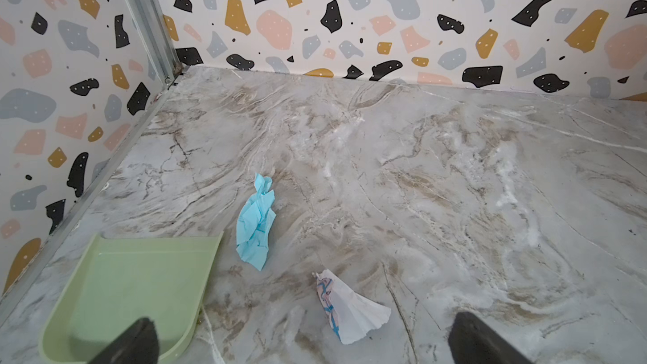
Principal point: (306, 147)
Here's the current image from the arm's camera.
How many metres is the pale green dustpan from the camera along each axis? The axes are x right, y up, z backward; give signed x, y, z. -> [-0.158, -0.100, -0.283]
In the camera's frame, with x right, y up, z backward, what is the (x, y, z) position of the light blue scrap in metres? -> [-0.047, -0.050, -0.306]
